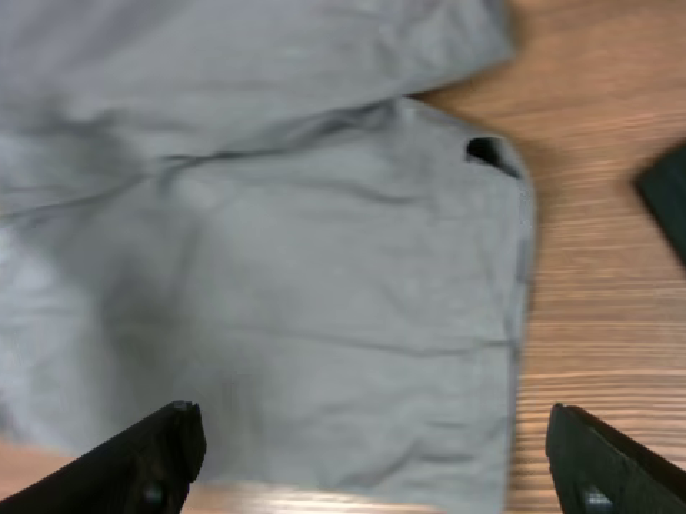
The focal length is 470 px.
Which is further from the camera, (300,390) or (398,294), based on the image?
(300,390)

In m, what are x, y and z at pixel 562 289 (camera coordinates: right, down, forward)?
(0.140, 0.020, 0.285)

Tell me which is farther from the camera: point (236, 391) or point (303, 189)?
point (236, 391)

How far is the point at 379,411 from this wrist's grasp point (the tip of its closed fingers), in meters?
0.247

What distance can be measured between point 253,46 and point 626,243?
0.984ft

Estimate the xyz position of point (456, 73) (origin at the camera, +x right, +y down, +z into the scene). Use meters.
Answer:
(0.077, -0.124, 0.306)

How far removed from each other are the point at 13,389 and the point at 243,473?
24.9 cm

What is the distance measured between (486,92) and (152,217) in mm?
280

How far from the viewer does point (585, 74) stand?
278 mm

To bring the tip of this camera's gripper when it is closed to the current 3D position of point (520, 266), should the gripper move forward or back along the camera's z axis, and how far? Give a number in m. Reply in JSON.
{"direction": "forward", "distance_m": 0.199}

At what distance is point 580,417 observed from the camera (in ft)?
0.263

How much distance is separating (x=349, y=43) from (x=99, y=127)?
0.764 ft

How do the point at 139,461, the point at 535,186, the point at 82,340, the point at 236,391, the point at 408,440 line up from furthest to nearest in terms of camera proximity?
1. the point at 82,340
2. the point at 236,391
3. the point at 408,440
4. the point at 535,186
5. the point at 139,461

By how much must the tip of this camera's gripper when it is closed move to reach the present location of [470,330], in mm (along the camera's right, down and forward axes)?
(80, 15, 211)

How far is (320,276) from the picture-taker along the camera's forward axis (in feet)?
1.124

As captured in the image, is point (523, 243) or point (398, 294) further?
point (398, 294)

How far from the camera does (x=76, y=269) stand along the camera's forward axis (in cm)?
42.4

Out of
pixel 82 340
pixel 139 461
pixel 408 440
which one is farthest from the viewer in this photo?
pixel 82 340

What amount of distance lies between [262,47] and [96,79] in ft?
0.531

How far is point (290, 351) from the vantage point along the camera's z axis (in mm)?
352

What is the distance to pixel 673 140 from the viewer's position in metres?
0.262

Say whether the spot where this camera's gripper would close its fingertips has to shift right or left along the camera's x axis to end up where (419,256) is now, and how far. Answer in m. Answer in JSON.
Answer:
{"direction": "right", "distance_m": 0.047}

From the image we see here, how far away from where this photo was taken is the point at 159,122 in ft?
1.281

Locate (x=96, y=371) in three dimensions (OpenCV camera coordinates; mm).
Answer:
(-214, 100, 417)

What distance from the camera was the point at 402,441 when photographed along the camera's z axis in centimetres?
32.3

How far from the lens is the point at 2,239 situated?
454 mm

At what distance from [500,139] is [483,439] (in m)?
0.199
